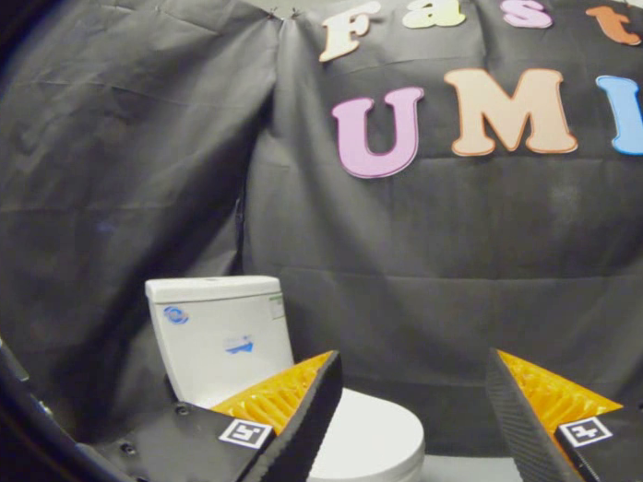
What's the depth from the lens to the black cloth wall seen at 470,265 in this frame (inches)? roughly 27.7 inches
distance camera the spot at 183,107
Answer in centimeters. roughly 84.6 centimeters
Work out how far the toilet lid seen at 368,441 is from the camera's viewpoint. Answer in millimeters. roughly 385 millimeters
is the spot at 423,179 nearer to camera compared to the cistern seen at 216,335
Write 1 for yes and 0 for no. 0
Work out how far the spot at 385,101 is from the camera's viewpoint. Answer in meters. roughly 0.819 meters
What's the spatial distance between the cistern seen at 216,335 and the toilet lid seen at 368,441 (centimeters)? roughly 42.1 centimeters
